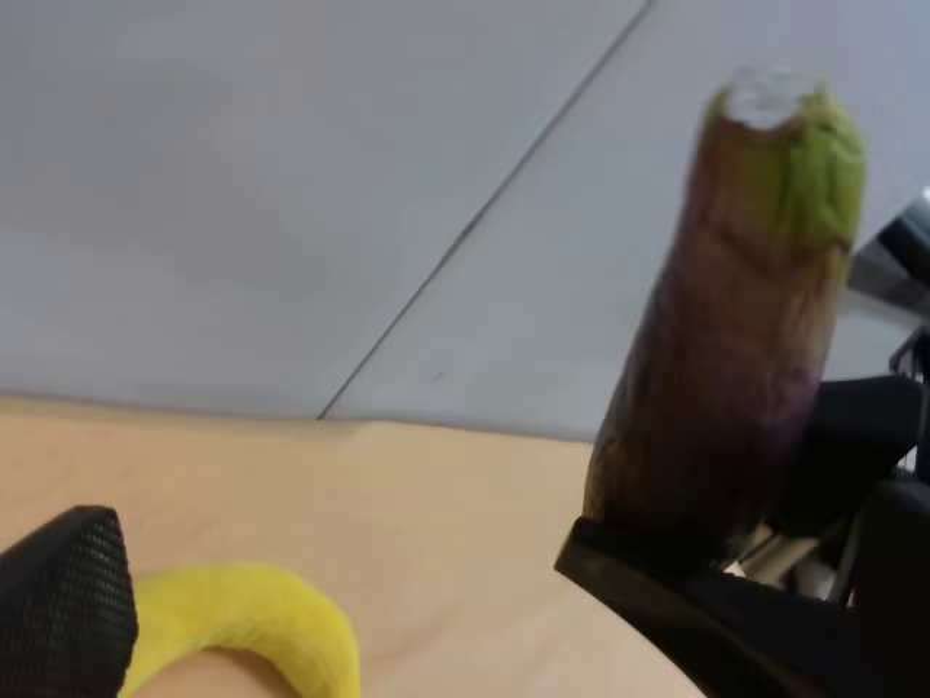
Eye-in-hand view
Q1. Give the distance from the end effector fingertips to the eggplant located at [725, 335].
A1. 6.7 cm

